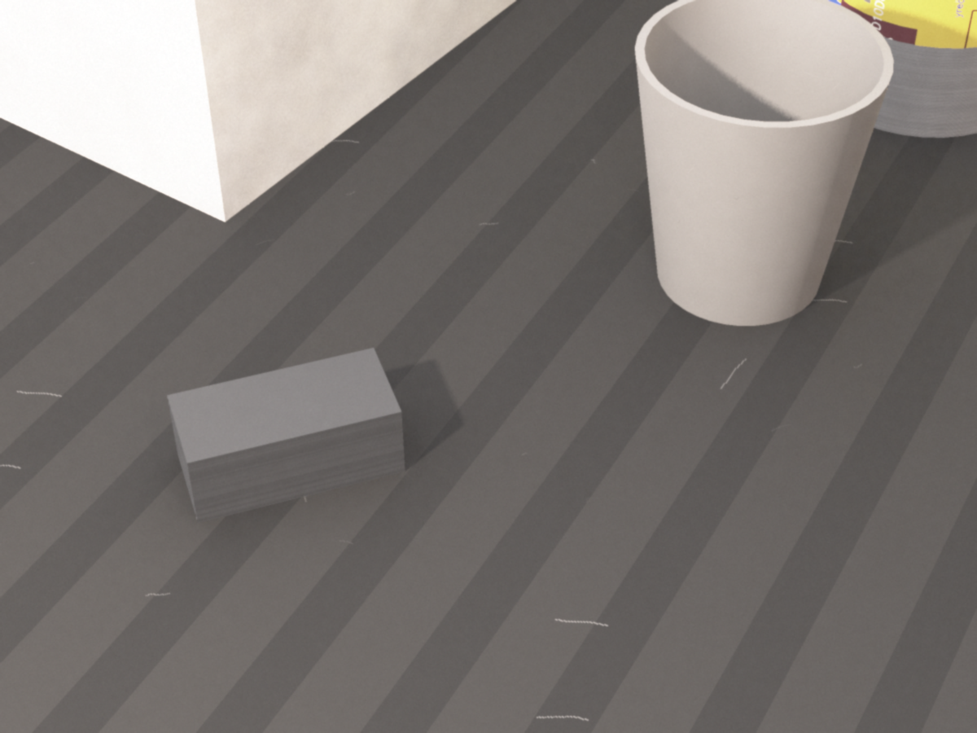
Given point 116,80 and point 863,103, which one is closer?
point 863,103

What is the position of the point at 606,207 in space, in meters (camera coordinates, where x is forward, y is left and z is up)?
(0.640, -0.043, 0.058)

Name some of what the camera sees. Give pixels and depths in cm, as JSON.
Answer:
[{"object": "block", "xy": [286, 434], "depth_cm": 51.7}]

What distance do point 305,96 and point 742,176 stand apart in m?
0.19

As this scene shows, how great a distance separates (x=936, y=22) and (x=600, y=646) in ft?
0.93

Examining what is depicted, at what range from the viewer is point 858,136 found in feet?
1.77

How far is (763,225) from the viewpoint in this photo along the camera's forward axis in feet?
1.81

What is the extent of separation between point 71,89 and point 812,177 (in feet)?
0.92

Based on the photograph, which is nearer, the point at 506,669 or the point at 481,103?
the point at 506,669

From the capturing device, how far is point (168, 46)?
1.952 ft

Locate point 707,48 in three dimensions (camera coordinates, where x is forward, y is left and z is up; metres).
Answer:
(0.587, -0.074, 0.107)

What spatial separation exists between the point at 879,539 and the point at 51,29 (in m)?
0.34

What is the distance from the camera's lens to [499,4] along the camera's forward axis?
2.417ft

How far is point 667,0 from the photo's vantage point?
74.6 cm

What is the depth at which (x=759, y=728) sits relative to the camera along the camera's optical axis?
470 millimetres

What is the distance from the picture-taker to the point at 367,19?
0.66m

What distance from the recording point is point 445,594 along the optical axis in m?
0.51

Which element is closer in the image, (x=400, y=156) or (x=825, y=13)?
(x=825, y=13)
